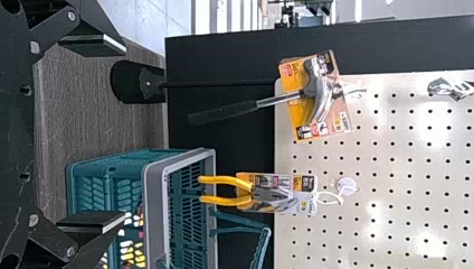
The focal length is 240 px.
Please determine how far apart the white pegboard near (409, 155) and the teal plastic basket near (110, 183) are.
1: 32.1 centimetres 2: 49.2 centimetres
2: 49.2 centimetres
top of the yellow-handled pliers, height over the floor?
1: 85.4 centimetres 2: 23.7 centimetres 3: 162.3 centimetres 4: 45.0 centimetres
2: 23.7 centimetres
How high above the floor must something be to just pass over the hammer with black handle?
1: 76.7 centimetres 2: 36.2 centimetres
2: 36.2 centimetres
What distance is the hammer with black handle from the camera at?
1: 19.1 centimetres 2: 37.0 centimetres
2: 37.0 centimetres
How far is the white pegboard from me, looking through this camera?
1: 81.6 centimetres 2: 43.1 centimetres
2: 43.1 centimetres
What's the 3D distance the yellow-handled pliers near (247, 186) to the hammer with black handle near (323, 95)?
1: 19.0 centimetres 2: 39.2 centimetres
1: 19.0 centimetres
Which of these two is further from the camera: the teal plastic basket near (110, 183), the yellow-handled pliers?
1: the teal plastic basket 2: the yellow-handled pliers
2: the yellow-handled pliers
